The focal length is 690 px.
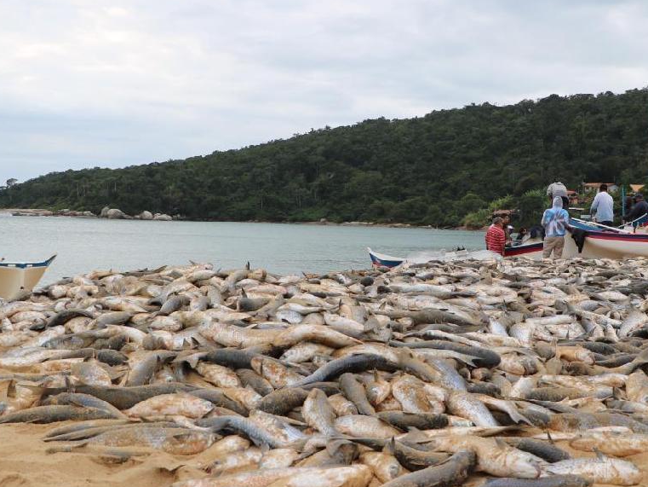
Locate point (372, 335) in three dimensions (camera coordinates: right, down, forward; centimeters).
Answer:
(45, 85, 635)

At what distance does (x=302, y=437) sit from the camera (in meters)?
4.65

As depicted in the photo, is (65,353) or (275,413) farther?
(65,353)

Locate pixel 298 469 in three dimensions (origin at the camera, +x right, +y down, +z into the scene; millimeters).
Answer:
(-145, 1311, 4014)

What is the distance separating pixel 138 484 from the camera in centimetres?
419

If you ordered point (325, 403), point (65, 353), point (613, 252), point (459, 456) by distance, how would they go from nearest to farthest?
1. point (459, 456)
2. point (325, 403)
3. point (65, 353)
4. point (613, 252)

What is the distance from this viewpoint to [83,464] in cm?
443

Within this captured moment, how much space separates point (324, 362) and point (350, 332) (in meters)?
0.55

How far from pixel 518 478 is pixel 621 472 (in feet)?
2.18

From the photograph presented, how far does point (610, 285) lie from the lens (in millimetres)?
11127

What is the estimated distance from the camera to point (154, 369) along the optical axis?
6011 mm

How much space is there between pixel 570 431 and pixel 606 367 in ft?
6.73

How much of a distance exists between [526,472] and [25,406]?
389 cm

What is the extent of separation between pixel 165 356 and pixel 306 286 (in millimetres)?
3889

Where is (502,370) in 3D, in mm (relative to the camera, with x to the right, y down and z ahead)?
(1645, 1168, 6216)

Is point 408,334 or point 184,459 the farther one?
point 408,334

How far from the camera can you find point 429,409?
201 inches

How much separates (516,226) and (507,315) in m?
63.0

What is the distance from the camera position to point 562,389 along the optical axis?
18.5 ft

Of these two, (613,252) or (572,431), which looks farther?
(613,252)

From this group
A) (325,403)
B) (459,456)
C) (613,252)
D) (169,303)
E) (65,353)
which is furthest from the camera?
(613,252)

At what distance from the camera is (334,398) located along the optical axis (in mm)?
5273

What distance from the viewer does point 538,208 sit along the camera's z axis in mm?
66879
